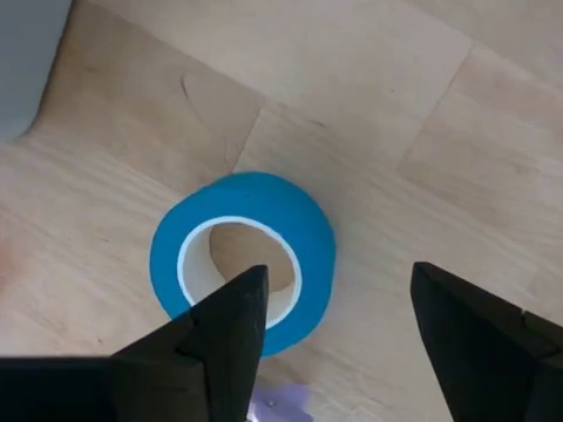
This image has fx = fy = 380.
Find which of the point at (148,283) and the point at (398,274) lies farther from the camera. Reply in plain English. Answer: the point at (148,283)
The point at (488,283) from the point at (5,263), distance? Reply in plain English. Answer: approx 8.2 in
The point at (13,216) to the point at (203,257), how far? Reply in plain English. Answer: Estimated: 3.6 in.
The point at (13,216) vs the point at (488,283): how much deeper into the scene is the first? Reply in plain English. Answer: 1.4 in, approximately.
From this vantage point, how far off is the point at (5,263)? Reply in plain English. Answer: 7.1 in, roughly.
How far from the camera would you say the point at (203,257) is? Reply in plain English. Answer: Maybe 5.9 in.
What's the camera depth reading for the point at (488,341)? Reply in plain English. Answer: Maybe 2.6 in.
